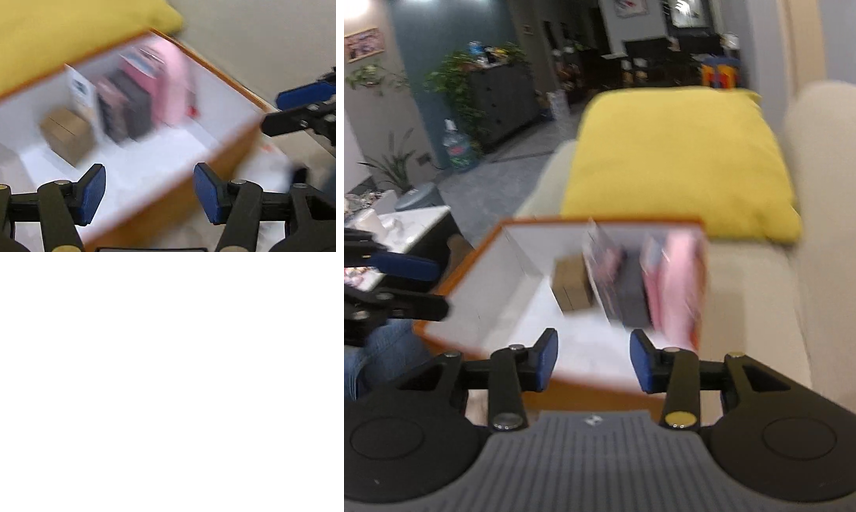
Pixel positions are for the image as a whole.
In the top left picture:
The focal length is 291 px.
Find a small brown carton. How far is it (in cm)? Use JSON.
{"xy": [67, 133], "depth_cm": 34.8}
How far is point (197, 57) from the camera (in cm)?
35.4
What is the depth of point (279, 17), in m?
0.435
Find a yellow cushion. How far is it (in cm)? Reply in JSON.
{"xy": [46, 7], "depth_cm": 50.7}
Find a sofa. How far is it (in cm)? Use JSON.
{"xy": [264, 0], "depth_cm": 44.7}
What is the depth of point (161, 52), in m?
0.363
